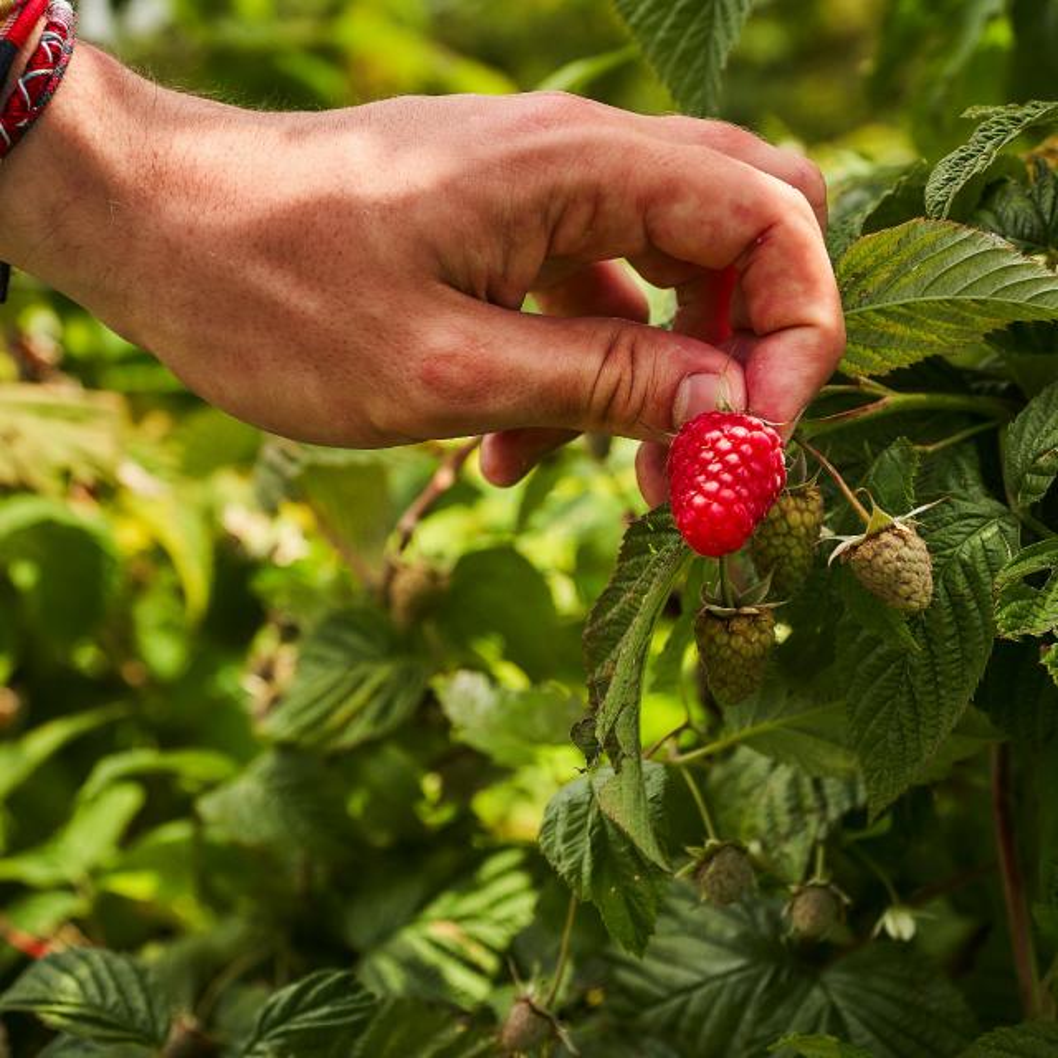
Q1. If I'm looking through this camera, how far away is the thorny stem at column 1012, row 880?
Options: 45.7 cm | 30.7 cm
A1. 45.7 cm

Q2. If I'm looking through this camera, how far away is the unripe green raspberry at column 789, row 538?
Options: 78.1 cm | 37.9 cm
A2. 37.9 cm

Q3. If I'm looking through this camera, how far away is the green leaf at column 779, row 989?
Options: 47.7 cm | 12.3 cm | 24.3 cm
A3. 47.7 cm

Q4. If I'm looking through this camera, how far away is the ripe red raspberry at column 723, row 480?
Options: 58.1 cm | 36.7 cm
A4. 36.7 cm

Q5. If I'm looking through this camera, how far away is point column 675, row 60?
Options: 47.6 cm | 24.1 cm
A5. 47.6 cm

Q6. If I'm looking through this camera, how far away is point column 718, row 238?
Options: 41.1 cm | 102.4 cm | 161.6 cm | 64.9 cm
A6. 41.1 cm

